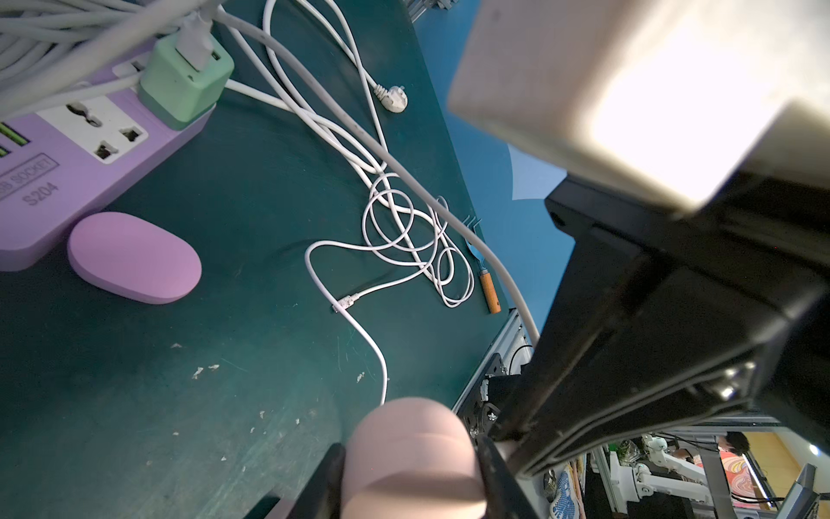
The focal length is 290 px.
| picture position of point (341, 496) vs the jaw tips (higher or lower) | lower |
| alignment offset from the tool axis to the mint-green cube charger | 13 centimeters to the left, 10 centimeters up |
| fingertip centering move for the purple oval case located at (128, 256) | 16 centimeters to the left, 3 centimeters up |
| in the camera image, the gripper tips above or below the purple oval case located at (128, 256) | below |
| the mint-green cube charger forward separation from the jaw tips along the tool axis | 13 centimeters |
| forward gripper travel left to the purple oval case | 9 centimeters |
